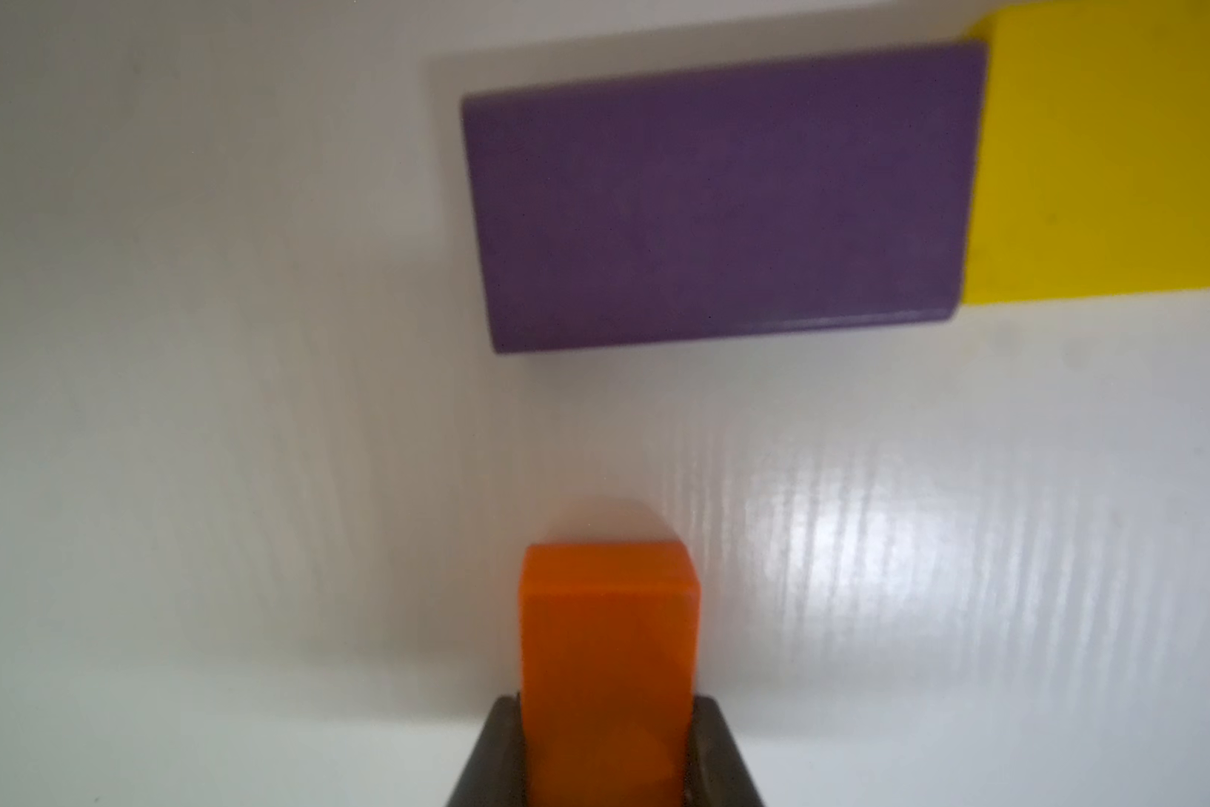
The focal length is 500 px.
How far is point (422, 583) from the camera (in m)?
0.093
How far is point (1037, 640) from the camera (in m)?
0.089
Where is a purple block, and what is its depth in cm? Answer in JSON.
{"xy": [752, 198], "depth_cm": 5.9}
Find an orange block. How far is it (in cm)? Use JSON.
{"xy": [609, 600], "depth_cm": 7.3}
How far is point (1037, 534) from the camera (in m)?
0.082
